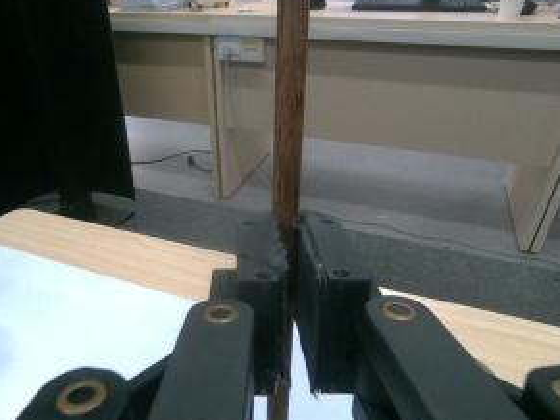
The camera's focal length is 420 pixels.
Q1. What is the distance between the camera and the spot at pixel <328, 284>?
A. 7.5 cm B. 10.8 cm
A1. A. 7.5 cm

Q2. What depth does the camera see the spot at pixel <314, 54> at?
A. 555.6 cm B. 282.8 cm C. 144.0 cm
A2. C. 144.0 cm

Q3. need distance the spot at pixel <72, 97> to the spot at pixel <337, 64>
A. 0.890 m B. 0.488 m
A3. A. 0.890 m

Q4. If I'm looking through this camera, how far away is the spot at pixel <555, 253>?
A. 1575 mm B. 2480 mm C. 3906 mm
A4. A. 1575 mm

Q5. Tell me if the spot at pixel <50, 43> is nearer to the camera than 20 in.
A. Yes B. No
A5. B. No

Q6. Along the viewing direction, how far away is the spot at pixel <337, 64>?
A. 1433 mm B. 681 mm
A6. A. 1433 mm

